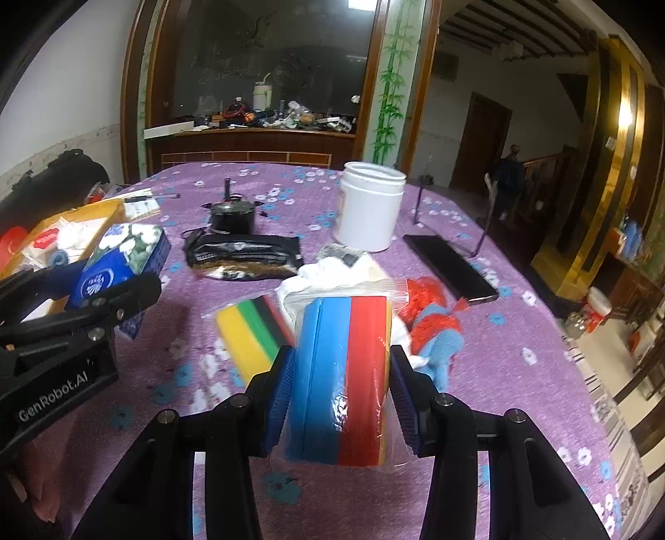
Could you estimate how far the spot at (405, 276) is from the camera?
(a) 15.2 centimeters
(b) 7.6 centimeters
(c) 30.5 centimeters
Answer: (c) 30.5 centimeters
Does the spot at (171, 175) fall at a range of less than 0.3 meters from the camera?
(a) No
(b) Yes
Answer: (a) No
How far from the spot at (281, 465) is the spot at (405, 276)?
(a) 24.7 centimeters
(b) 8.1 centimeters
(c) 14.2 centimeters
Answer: (a) 24.7 centimeters
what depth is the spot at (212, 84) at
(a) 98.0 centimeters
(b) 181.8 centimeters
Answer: (a) 98.0 centimeters
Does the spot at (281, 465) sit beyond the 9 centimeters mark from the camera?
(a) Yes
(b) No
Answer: (a) Yes
